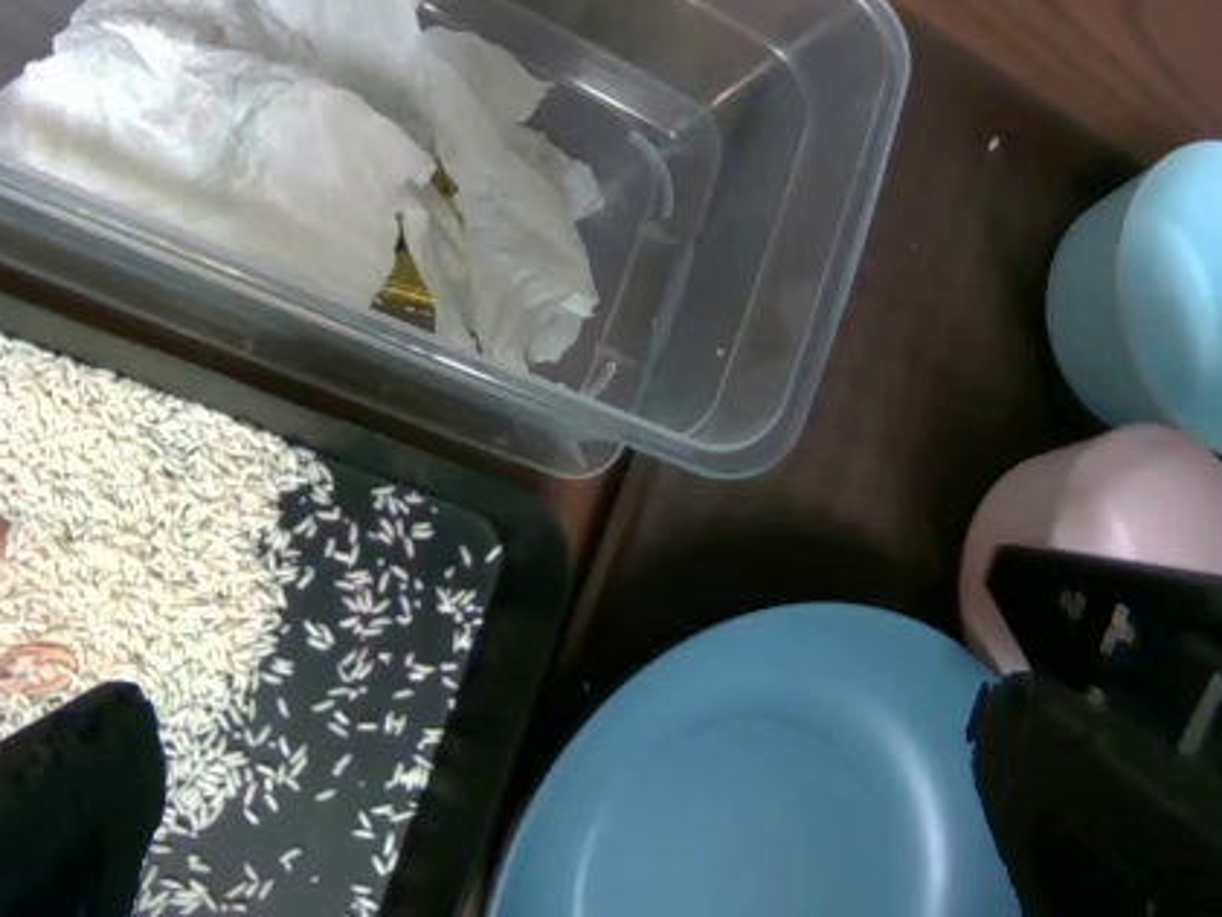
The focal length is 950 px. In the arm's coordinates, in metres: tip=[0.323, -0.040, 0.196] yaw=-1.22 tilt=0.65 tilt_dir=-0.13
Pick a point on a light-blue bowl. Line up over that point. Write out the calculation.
Light-blue bowl: pixel (1197, 297)
Where the gripper would land: (335, 574)
Offset right in the picture ≈ 0.346 m
Offset up in the picture ≈ 0.110 m
Picture right, in the arm's axes = (cos(yaw), sin(yaw)) = (cos(-1.22), sin(-1.22)) = (0.344, -0.939)
Picture up, in the arm's axes = (-sin(yaw), cos(yaw)) = (0.939, 0.344)
Move = offset right × picture right + offset up × picture up = 0.346 × (0.344, -0.939) + 0.110 × (0.939, 0.344) = (0.222, -0.287) m
New position = tip + move = (0.323, -0.040) + (0.222, -0.287) = (0.545, -0.327) m
Distance to move = √(0.222² + (-0.287)²) = 0.363 m
Lined up already (within 0.02 m)? 0.363 ≥ 0.02, so no
